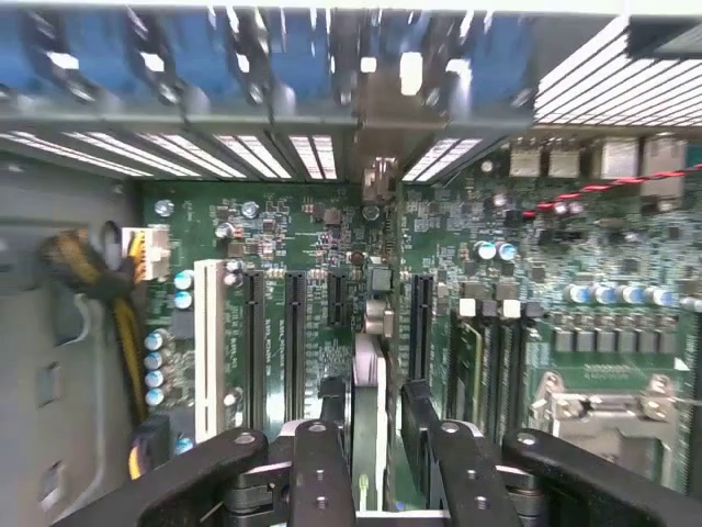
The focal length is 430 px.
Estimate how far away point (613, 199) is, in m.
0.209
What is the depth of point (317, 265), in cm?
21.1
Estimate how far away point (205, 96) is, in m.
0.099
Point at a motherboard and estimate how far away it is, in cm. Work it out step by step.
Pixel: (520, 288)
Endpoints: (147, 348), (688, 313)
Size in the image = sqrt((688 - 147)^2 + (348 - 313)^2) = 542 px
Physical size: about 26.7 cm
Distance from the camera = focal length * physical size / size in the image = 430 * 26.7 / 542 = 21.2 cm
